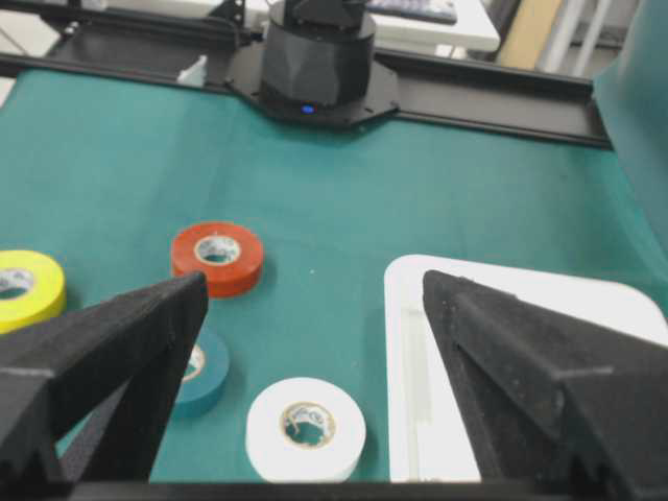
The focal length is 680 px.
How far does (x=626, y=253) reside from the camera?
0.636 metres

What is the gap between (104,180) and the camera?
1.997ft

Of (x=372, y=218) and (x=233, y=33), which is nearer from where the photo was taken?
(x=372, y=218)

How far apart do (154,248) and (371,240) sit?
18.4 cm

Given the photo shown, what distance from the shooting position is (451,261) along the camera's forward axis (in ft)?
1.727

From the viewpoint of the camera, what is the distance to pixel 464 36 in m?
1.043

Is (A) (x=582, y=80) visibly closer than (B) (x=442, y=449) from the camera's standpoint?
No

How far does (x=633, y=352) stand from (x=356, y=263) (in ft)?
1.561

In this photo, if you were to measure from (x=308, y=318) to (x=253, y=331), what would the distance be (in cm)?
4.4

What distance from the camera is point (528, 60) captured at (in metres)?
2.061

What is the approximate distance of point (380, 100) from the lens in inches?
29.76

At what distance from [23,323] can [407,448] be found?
26.8 centimetres

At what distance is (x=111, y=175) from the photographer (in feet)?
2.015

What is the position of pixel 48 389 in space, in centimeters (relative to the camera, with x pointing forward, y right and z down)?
(8.5, -3.5, 1.6)

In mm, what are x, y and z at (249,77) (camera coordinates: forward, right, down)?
(753, -89, -202)

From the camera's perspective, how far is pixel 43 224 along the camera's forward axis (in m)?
0.551

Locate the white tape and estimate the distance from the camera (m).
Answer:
(306, 427), 0.428 m

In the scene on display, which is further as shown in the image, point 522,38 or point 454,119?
point 522,38
